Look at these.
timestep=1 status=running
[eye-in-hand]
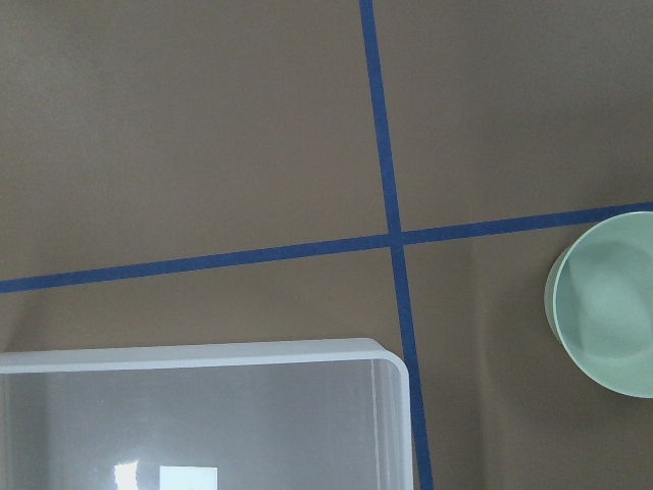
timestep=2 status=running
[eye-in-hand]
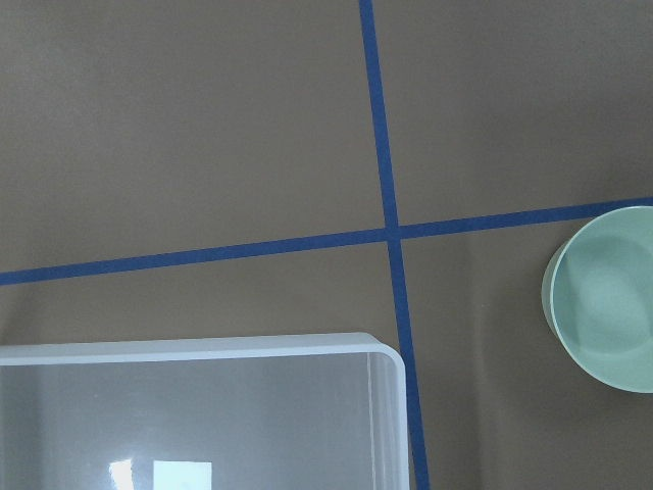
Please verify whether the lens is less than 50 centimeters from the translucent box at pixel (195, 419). yes
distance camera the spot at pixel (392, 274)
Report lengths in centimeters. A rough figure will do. 35 centimeters
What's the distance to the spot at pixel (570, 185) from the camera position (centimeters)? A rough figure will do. 35 centimeters
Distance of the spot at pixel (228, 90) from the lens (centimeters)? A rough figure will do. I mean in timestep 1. 37 centimeters
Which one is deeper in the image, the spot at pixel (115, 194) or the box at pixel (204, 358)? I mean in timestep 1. the spot at pixel (115, 194)
